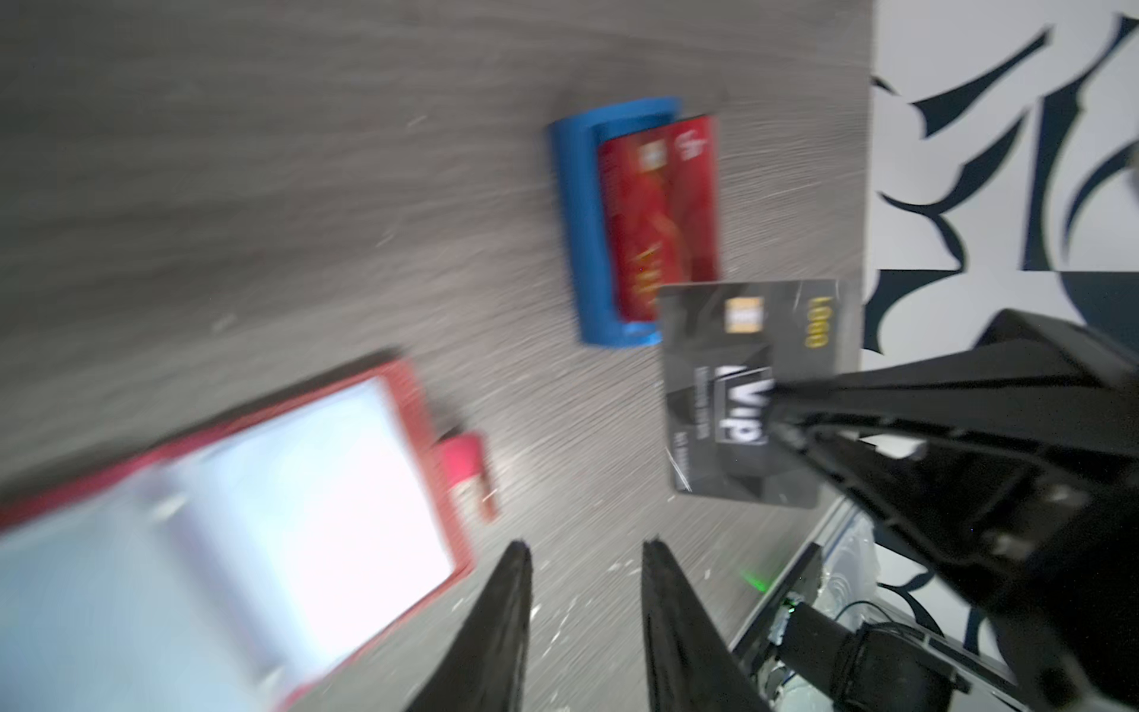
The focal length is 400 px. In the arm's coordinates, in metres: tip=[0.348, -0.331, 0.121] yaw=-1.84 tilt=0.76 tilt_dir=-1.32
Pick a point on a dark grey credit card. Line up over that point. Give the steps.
Dark grey credit card: at (738, 381)
Going straight down, the gripper lands at: (428, 451)
Gap right in the picture ≈ 0.060 m
Gap up in the picture ≈ 0.037 m
Picture right, in the arm's axes = (cos(yaw), sin(yaw)) = (cos(-1.84), sin(-1.84)) = (-0.266, -0.964)
Picture up, in the arm's axes = (-sin(yaw), cos(yaw)) = (0.964, -0.266)
Move = gap right × picture right + gap up × picture up = 0.060 × (-0.266, -0.964) + 0.037 × (0.964, -0.266) = (0.020, -0.068) m
Goal = tip + move = (0.348, -0.331) + (0.020, -0.068) = (0.368, -0.399) m
Length of the move = √(0.020² + (-0.068)²) = 0.071 m
Lined up already (within 0.02 m)? 0.071 ≥ 0.02, so no
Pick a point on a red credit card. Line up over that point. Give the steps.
Red credit card: at (653, 216)
Going straight down, the gripper lands at: (428, 451)
Gap right in the picture ≈ 0.093 m
Gap up in the picture ≈ 0.096 m
Picture right, in the arm's axes = (cos(yaw), sin(yaw)) = (cos(-1.84), sin(-1.84)) = (-0.266, -0.964)
Picture up, in the arm's axes = (-sin(yaw), cos(yaw)) = (0.964, -0.266)
Move = gap right × picture right + gap up × picture up = 0.093 × (-0.266, -0.964) + 0.096 × (0.964, -0.266) = (0.068, -0.115) m
Goal = tip + move = (0.348, -0.331) + (0.068, -0.115) = (0.416, -0.446) m
Length of the move = √(0.068² + (-0.115)²) = 0.134 m
Lined up already (within 0.02 m)? 0.134 ≥ 0.02, so no
